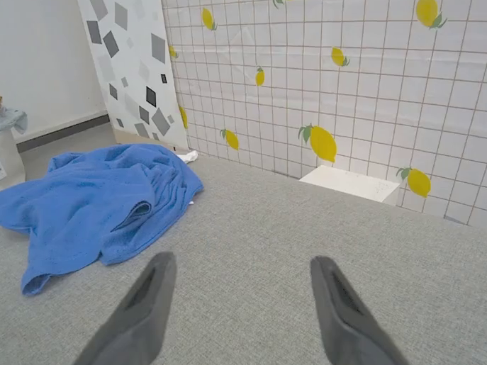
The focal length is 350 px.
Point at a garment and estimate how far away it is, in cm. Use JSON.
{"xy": [96, 205], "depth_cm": 34.9}
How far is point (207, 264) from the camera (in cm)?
30.2
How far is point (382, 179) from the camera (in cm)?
87.8
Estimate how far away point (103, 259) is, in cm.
31.3
